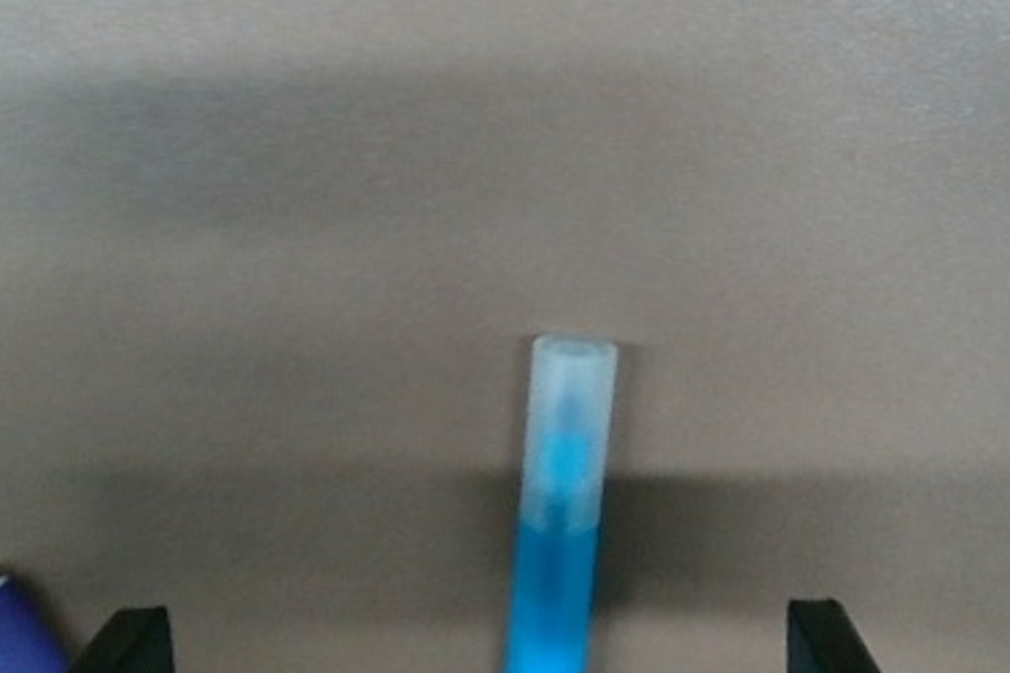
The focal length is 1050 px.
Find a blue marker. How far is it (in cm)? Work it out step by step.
Pixel: (561, 666)
Edge pixels: (511, 608), (591, 615)
Size in the image = sqrt((591 - 511)^2 + (615 - 608)^2) = 80 px
Actual size: about 1.6 cm
Distance from the camera = focal length * actual size / size in the image = 1050 * 1.6 / 80 = 21.0 cm
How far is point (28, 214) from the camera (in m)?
0.208
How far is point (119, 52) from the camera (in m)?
0.199
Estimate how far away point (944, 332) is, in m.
0.189
